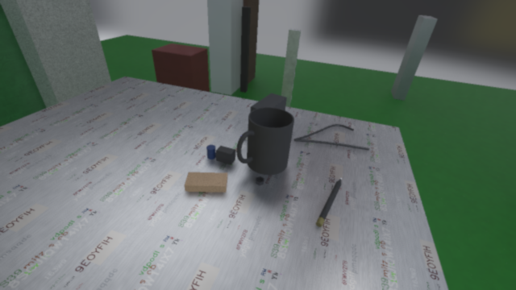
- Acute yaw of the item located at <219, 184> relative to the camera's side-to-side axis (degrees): 2
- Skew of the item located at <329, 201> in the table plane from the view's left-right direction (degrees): 60
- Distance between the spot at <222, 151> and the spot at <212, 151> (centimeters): 3
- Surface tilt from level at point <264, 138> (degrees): 90
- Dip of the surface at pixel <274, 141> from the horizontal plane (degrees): 90
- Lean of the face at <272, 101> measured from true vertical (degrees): 89
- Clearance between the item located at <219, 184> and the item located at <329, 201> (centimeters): 17
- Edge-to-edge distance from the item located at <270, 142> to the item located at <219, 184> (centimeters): 3
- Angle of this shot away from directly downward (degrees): 56
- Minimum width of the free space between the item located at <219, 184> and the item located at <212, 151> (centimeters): 6
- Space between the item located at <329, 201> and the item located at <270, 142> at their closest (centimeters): 11
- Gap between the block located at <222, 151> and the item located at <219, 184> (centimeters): 5
